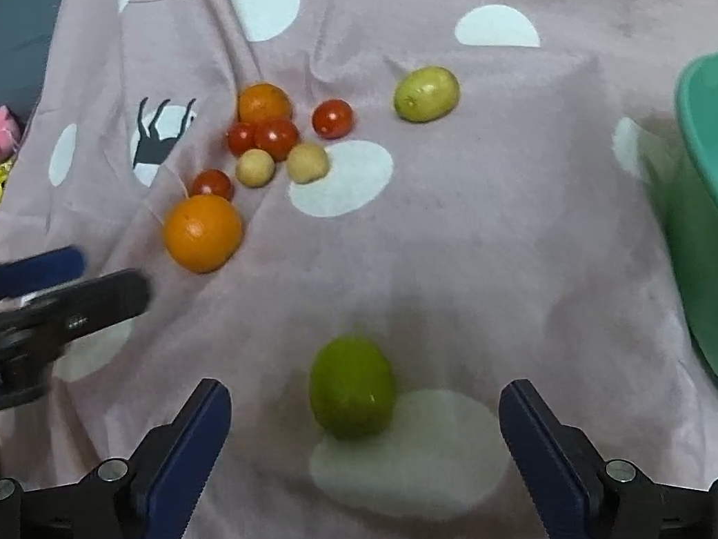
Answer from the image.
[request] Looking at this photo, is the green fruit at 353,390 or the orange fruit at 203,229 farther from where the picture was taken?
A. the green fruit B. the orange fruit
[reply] B.
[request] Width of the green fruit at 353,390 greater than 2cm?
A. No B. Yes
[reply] B.
